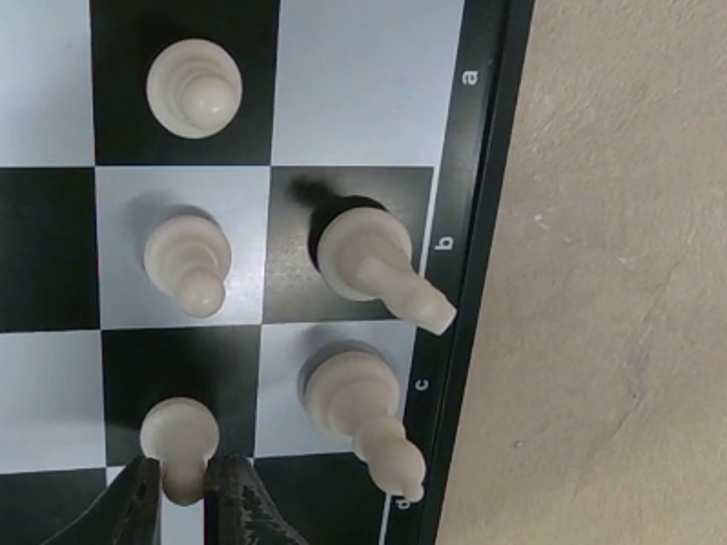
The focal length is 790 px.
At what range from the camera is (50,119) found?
12.9 cm

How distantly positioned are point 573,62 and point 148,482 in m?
0.121

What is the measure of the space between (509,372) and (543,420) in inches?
0.76

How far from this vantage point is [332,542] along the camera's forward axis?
18.0 centimetres

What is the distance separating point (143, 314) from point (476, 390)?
0.293 feet

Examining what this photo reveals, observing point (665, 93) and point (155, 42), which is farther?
point (665, 93)

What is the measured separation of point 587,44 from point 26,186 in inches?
4.57

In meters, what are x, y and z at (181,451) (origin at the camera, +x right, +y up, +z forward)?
(-0.035, -0.034, 0.146)

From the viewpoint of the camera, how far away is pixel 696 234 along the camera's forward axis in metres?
0.200

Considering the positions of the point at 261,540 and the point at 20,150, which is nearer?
the point at 261,540

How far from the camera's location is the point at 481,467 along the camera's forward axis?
0.207 m

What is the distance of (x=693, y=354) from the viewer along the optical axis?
214mm

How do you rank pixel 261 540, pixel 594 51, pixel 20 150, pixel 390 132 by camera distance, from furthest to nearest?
pixel 594 51 → pixel 390 132 → pixel 20 150 → pixel 261 540

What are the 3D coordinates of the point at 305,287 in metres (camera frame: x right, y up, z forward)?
(-0.012, -0.003, 0.154)

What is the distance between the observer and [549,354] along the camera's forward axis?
0.200 metres

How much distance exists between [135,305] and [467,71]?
74 mm

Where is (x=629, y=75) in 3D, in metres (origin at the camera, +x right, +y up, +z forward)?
(0.055, 0.041, 0.180)

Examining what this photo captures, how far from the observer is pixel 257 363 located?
15.7cm

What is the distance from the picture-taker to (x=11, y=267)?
0.134 m

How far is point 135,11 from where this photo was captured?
5.02 inches

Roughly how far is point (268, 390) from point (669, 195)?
103 millimetres

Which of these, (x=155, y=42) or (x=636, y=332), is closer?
(x=155, y=42)

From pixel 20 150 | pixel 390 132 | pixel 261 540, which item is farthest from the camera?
pixel 390 132
